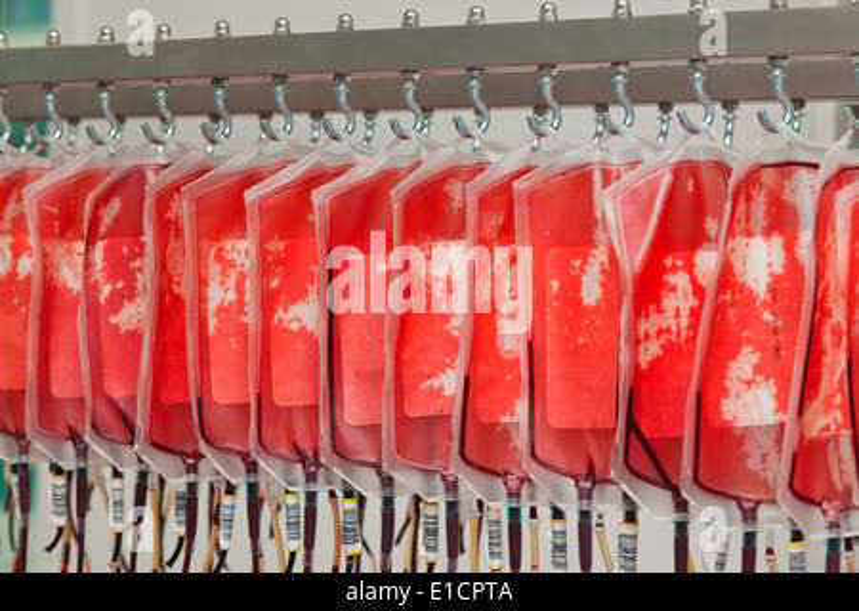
Question: Which item takes up more length in the real world, the clear plastic bag at (x=754, y=335) or the barcode label at (x=495, y=539)?
(A) the barcode label
(B) the clear plastic bag
Answer: (B) the clear plastic bag

Question: Please tell me the depth of the metal hook at (x=220, y=94) as seen from the camera.
(A) 27.6 centimeters
(B) 82.7 centimeters
(C) 39.8 centimeters
(D) 57.4 centimeters
Answer: (B) 82.7 centimeters

Question: How long is the metal hook at (x=220, y=94) in actual size?
(A) 6.9 centimeters
(B) 4.8 centimeters
Answer: (A) 6.9 centimeters

